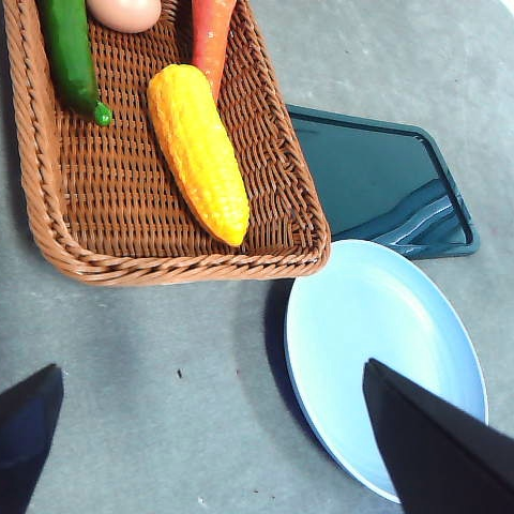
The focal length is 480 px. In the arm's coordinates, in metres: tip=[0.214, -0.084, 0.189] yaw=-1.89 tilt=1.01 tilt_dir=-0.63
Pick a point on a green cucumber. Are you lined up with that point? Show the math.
Green cucumber: pixel (70, 55)
Where the gripper would land, going straight down: (68, 481)
Error right in the image ≈ -0.052 m
Error up in the image ≈ 0.250 m
Image right, in the arm's axes = (cos(yaw), sin(yaw)) = (cos(-1.89), sin(-1.89)) = (-0.314, -0.949)
Image up, in the arm's axes = (-sin(yaw), cos(yaw)) = (0.949, -0.314)
Move = error right * image right + error up * image up = -0.052 * (-0.314, -0.949) + 0.250 * (0.949, -0.314) = (0.254, -0.029) m
New position = tip + move = (0.214, -0.084) + (0.254, -0.029) = (0.468, -0.113) m
Length of the move = sqrt(0.254^2 + (-0.029)^2) = 0.256 m
Lined up (within 0.02 m)? 0.256 >= 0.02, so no
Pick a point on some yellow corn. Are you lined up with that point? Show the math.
Yellow corn: pixel (198, 153)
Where the gripper would land, going straight down: (68, 481)
Error right in the image ≈ 0.041 m
Error up in the image ≈ 0.197 m
Image right, in the arm's axes = (cos(yaw), sin(yaw)) = (cos(-1.89), sin(-1.89)) = (-0.314, -0.949)
Image up, in the arm's axes = (-sin(yaw), cos(yaw)) = (0.949, -0.314)
Move = error right * image right + error up * image up = 0.041 * (-0.314, -0.949) + 0.197 * (0.949, -0.314) = (0.174, -0.101) m
New position = tip + move = (0.214, -0.084) + (0.174, -0.101) = (0.388, -0.185) m
Length of the move = sqrt(0.174^2 + (-0.101)^2) = 0.201 m
Lined up (within 0.02 m)? 0.201 >= 0.02, so no
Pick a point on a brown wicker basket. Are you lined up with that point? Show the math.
Brown wicker basket: pixel (58, 205)
Where the gripper would land, going straight down: (68, 481)
Error right in the image ≈ -0.040 m
Error up in the image ≈ 0.114 m
Image right, in the arm's axes = (cos(yaw), sin(yaw)) = (cos(-1.89), sin(-1.89)) = (-0.314, -0.949)
Image up, in the arm's axes = (-sin(yaw), cos(yaw)) = (0.949, -0.314)
Move = error right * image right + error up * image up = -0.040 * (-0.314, -0.949) + 0.114 * (0.949, -0.314) = (0.121, 0.002) m
New position = tip + move = (0.214, -0.084) + (0.121, 0.002) = (0.335, -0.082) m
Length of the move = sqrt(0.121^2 + 0.002^2) = 0.121 m
Lined up (within 0.02 m)? 0.121 >= 0.02, so no
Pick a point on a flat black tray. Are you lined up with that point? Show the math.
Flat black tray: pixel (378, 177)
Where the gripper would land, going straight down: (68, 481)
Error right in the image ≈ 0.267 m
Error up in the image ≈ 0.305 m
Image right, in the arm's axes = (cos(yaw), sin(yaw)) = (cos(-1.89), sin(-1.89)) = (-0.314, -0.949)
Image up, in the arm's axes = (-sin(yaw), cos(yaw)) = (0.949, -0.314)
Move = error right * image right + error up * image up = 0.267 * (-0.314, -0.949) + 0.305 * (0.949, -0.314) = (0.206, -0.349) m
New position = tip + move = (0.214, -0.084) + (0.206, -0.349) = (0.420, -0.433) m
Length of the move = sqrt(0.206^2 + (-0.349)^2) = 0.405 m
Lined up (within 0.02 m)? 0.405 >= 0.02, so no
